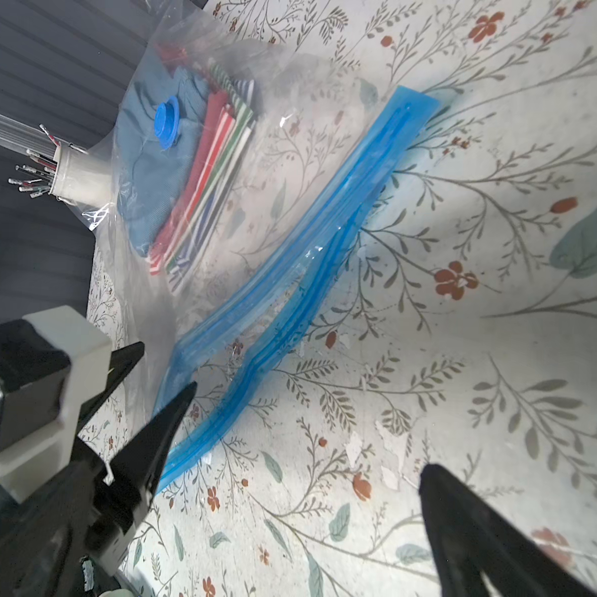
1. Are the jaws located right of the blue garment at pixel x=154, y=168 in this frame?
yep
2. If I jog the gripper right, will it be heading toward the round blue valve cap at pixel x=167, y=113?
nope
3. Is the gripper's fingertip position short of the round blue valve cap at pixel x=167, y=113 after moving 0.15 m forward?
yep
